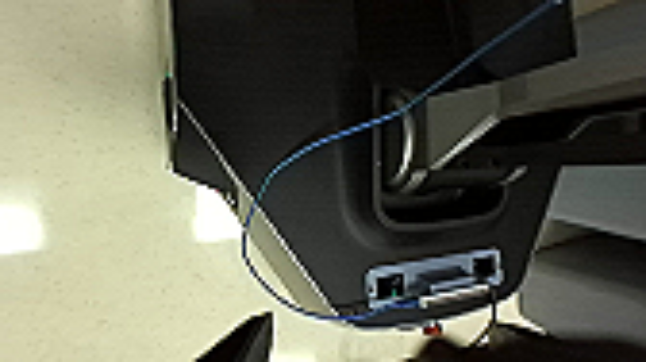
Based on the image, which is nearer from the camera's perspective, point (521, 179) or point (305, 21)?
point (305, 21)

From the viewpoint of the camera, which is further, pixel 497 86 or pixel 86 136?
pixel 86 136

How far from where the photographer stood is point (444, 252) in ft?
1.589

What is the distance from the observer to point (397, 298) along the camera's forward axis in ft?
1.455

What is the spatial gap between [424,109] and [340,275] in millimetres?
217

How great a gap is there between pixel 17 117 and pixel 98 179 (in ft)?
0.524

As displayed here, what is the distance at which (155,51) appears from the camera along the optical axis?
2.144 ft

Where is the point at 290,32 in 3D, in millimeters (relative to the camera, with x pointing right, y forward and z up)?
(-40, 427, 181)

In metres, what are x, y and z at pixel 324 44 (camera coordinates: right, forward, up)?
(0.003, 0.436, 0.171)

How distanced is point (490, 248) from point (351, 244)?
0.228 metres

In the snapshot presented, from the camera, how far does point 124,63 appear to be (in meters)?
0.642

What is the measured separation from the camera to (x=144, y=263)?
68.9 centimetres

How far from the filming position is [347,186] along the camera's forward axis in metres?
0.429

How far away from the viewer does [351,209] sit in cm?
43.1

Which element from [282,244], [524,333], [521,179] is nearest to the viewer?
[524,333]

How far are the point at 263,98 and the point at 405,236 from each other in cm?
25.1

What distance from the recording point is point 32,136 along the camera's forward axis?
2.009ft

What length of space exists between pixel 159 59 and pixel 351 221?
0.496 meters

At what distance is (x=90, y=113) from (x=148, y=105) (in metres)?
0.097

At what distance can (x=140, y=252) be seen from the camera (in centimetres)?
68.6

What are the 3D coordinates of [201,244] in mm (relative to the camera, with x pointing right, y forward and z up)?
(-248, 717, -131)

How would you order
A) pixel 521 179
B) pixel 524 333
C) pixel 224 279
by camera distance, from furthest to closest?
pixel 224 279 → pixel 521 179 → pixel 524 333

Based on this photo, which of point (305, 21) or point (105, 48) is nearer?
point (305, 21)
